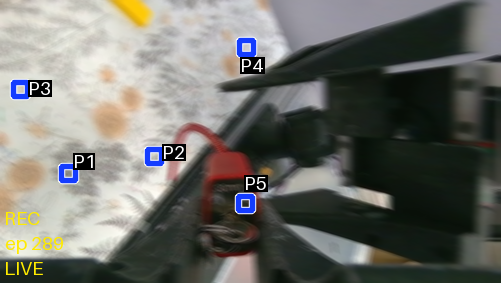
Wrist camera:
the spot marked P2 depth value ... 402 mm
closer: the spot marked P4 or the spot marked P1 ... The spot marked P1
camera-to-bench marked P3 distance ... 292 mm
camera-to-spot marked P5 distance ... 122 mm
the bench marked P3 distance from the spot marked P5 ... 277 mm
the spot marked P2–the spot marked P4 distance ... 313 mm
